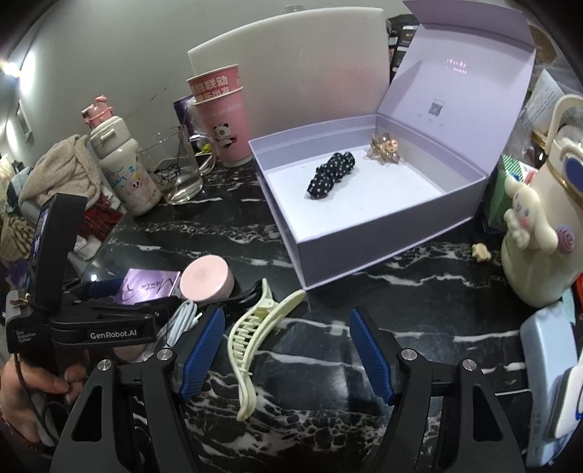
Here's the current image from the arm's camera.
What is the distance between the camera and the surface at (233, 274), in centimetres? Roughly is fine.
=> 21cm or so.
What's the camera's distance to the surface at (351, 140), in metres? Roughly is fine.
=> I'd estimate 0.33m.
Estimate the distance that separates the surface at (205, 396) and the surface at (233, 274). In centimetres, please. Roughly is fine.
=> I get 12cm.
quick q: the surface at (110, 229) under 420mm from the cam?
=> no
